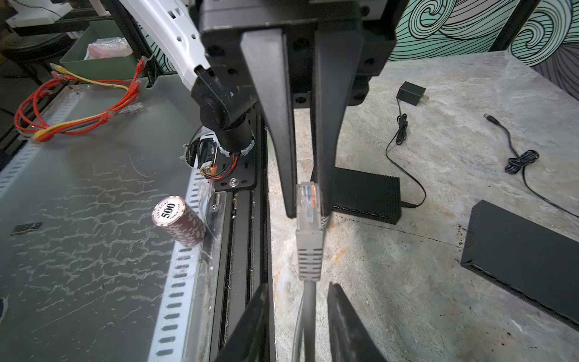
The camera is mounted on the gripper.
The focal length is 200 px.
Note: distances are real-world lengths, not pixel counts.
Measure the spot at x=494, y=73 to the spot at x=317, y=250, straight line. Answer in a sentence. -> They're about 72.3 cm apart.
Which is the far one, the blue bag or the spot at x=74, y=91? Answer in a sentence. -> I'd need a view that shows the blue bag, and this one doesn't.
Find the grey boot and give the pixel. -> x=310, y=251
